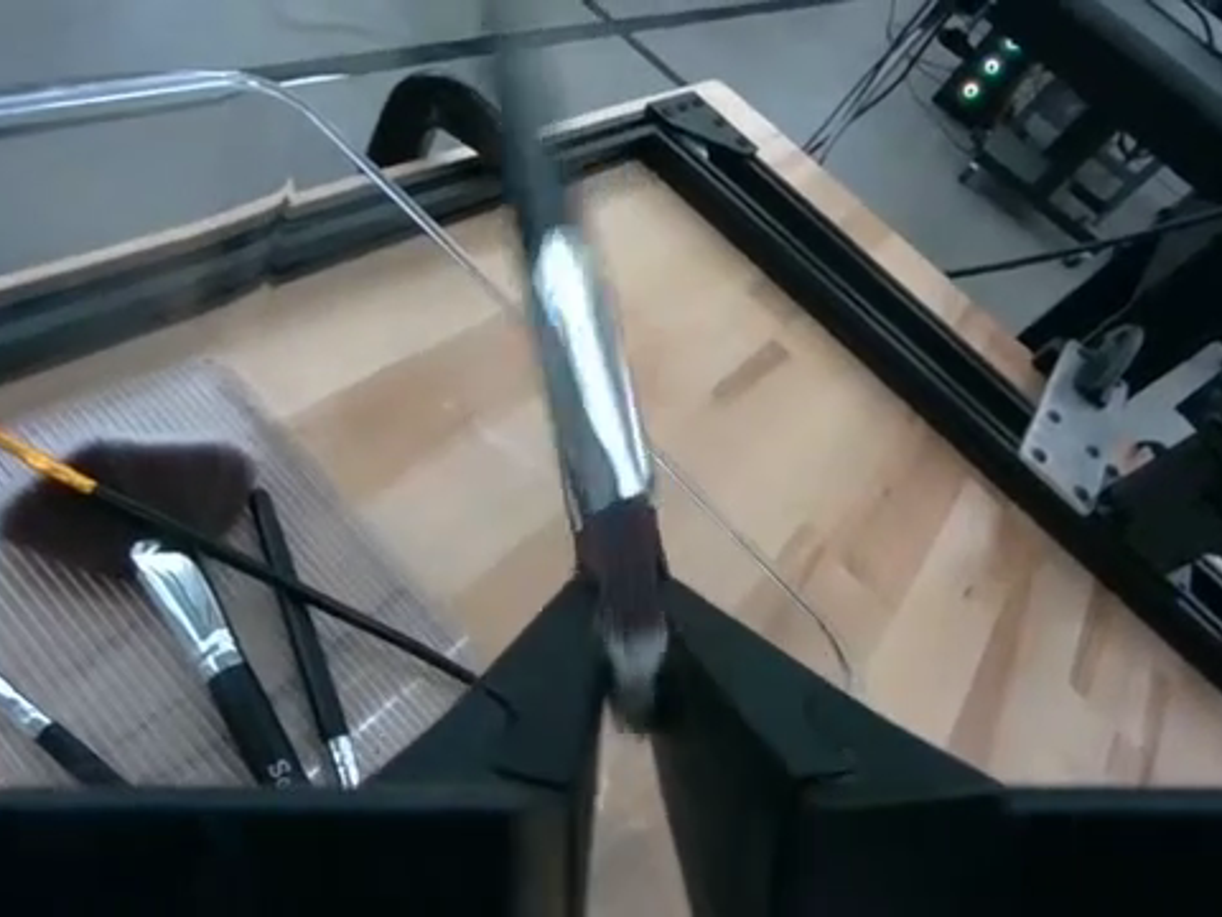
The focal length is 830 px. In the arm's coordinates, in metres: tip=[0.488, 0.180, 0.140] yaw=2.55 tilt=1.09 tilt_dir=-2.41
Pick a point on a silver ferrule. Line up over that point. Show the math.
Silver ferrule: pixel (579, 408)
Where the gripper would land: (625, 610)
Error right in the picture ≈ -0.014 m
Error up in the picture ≈ 0.017 m
Picture right, in the arm's axes = (cos(yaw), sin(yaw)) = (cos(2.55), sin(2.55)) = (-0.830, 0.558)
Picture up, in the arm's axes = (-sin(yaw), cos(yaw)) = (-0.558, -0.830)
Move = error right × picture right + error up × picture up = -0.014 × (-0.830, 0.558) + 0.017 × (-0.558, -0.830) = (0.002, -0.022) m
Goal = tip + move = (0.488, 0.180) + (0.002, -0.022) = (0.490, 0.158) m
Distance to move = √(0.002² + (-0.022)²) = 0.022 m
Lined up before the move (within 0.02 m)? 0.022 ≥ 0.02, so no
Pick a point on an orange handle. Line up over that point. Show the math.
Orange handle: pixel (39, 459)
Where the gripper would land: (625, 610)
Error right in the picture ≈ -0.106 m
Error up in the picture ≈ 0.091 m
Picture right, in the arm's axes = (cos(yaw), sin(yaw)) = (cos(2.55), sin(2.55)) = (-0.830, 0.558)
Picture up, in the arm's axes = (-sin(yaw), cos(yaw)) = (-0.558, -0.830)
Move = error right × picture right + error up × picture up = -0.106 × (-0.830, 0.558) + 0.091 × (-0.558, -0.830) = (0.037, -0.135) m
Goal = tip + move = (0.488, 0.180) + (0.037, -0.135) = (0.525, 0.045) m
Distance to move = √(0.037² + (-0.135)²) = 0.140 m
Lined up before the move (within 0.02 m)? 0.140 ≥ 0.02, so no
